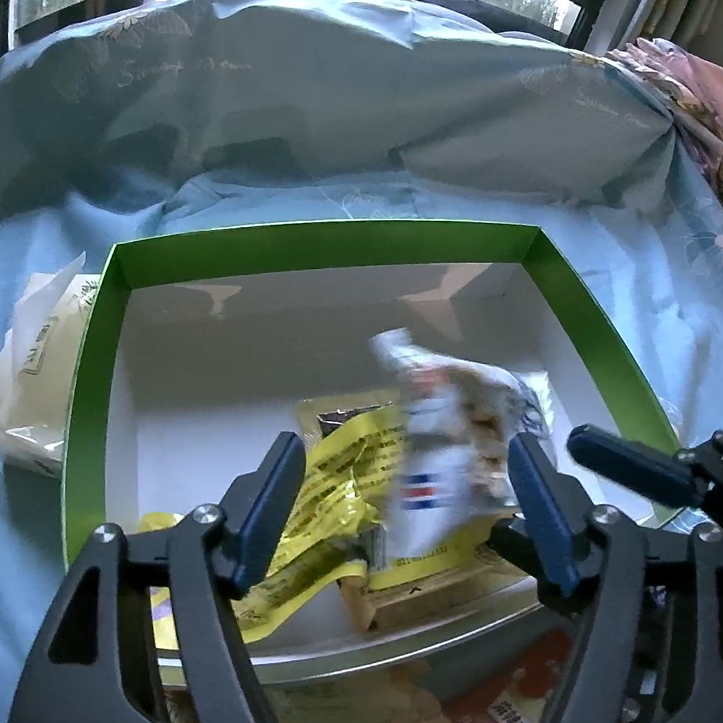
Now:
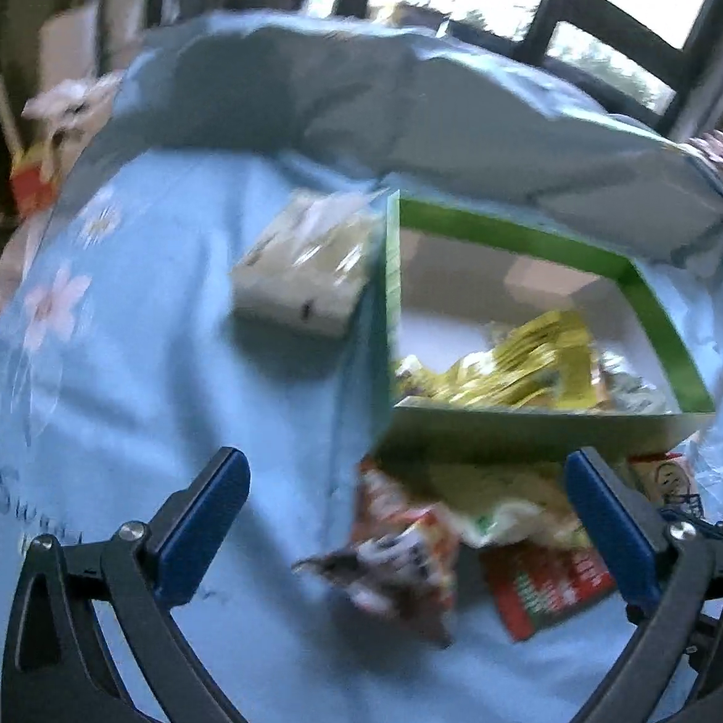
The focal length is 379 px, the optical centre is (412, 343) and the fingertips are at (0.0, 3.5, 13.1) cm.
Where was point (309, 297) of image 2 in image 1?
[32, 453]
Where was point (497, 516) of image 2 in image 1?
out of view
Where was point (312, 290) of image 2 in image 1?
[28, 446]
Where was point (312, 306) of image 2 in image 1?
[44, 461]
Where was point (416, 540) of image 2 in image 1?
out of view
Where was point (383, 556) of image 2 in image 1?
out of view
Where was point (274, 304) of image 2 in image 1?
[19, 460]
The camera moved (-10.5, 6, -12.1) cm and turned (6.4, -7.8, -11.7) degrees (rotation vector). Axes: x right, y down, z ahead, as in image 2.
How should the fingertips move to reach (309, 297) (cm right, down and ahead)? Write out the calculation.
Match in image 1: (32, 453)
Lens distortion: too large to triangulate
Depth ≈ 24.7 cm
Right of the camera ≈ -6.9 cm
Down from the camera ≈ -3.1 cm
Offset = (right, down, depth) − fingertips = (-6.9, -3.1, 24.7) − (0.0, 3.5, 13.1) = (-6.9, -6.6, 11.6) cm
Between the fingers? no
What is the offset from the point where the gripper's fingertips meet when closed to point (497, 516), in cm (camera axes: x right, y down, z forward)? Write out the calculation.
Match in image 1: out of view, so can't triangulate
Depth ≈ 17.8 cm
Right of the camera ≈ 4.4 cm
Down from the camera ≈ 8.9 cm
Offset = (right, down, depth) − fingertips = (4.4, 8.9, 17.8) − (0.0, 3.5, 13.1) = (4.4, 5.4, 4.7) cm
Between the fingers? no
